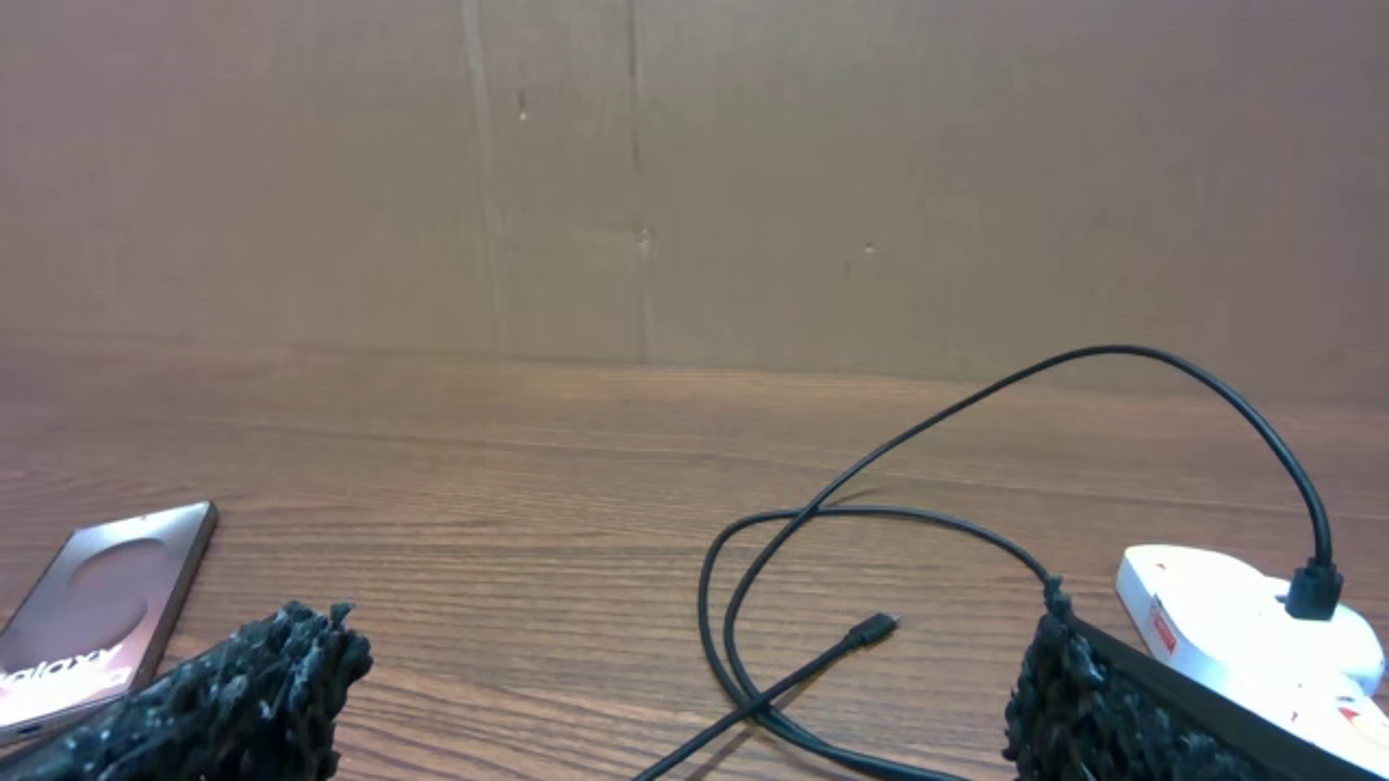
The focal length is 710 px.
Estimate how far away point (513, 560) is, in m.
0.406
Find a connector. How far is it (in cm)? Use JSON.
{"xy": [1314, 593], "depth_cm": 26.3}
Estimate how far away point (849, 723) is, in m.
0.300
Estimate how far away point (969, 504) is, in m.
0.442
